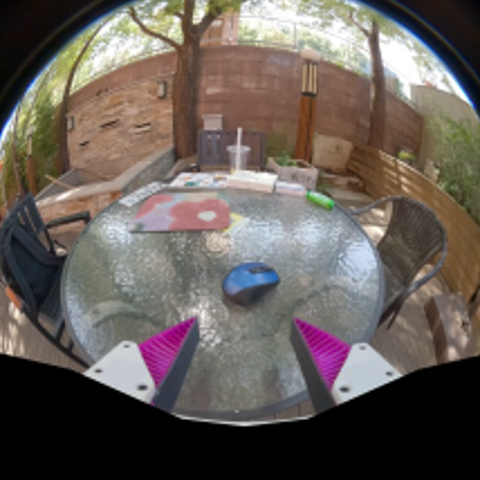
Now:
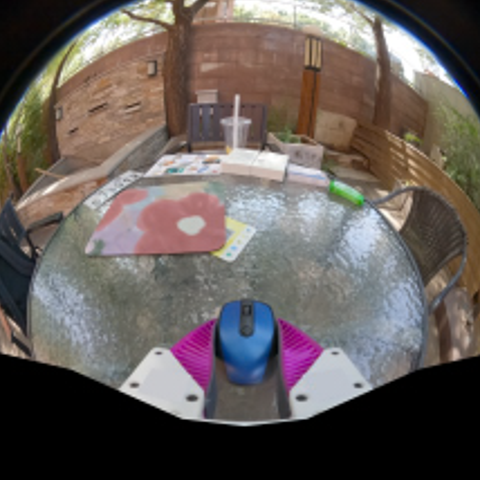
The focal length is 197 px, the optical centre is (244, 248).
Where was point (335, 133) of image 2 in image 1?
[332, 156]
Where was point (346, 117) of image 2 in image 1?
[343, 140]
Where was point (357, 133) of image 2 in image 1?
[353, 155]
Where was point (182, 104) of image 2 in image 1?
[190, 127]
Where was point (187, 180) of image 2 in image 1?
[202, 190]
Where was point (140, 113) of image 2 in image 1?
[149, 133]
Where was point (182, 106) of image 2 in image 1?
[190, 130]
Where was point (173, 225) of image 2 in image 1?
[195, 215]
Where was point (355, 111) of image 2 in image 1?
[351, 133]
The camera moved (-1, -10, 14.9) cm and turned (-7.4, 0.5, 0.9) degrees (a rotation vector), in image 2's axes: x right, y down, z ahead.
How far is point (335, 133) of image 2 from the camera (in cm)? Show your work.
In image 1: (332, 156)
Lens distortion: too large to triangulate
Estimated depth ≈ 272.6 cm
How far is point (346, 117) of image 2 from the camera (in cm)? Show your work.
In image 1: (343, 140)
Lens distortion: too large to triangulate
Estimated depth ≈ 248.5 cm
